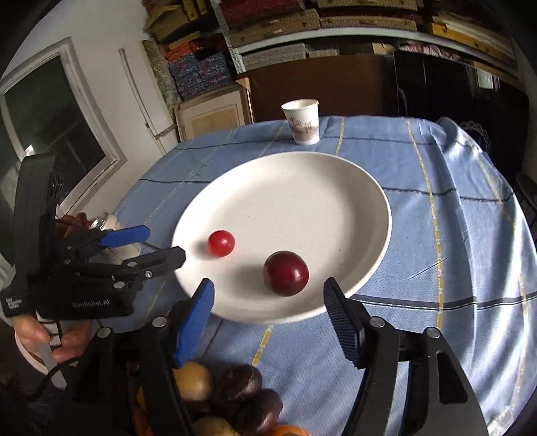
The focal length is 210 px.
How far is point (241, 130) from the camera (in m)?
0.536
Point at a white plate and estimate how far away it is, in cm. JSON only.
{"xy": [318, 206], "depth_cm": 25.7}
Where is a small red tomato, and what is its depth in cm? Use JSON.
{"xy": [221, 244], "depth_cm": 22.3}
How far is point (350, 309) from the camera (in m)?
0.083
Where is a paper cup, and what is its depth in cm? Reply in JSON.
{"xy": [301, 112], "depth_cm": 33.7}
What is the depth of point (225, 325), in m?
0.185
